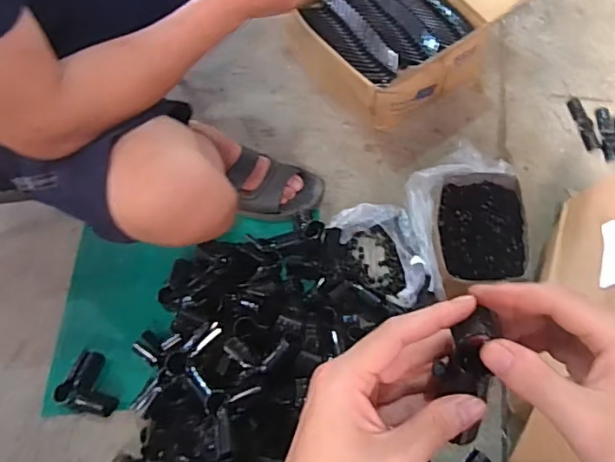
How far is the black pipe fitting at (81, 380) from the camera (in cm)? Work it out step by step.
Opposite edges: (87, 350), (87, 414)
True size ≈ 9.4 cm
Apparent size = 414 - 350 = 64 px
Focal length ≈ 540 px
Depth = focal length · true size / apparent size = 540 · 9.4 / 64 = 79.3 cm
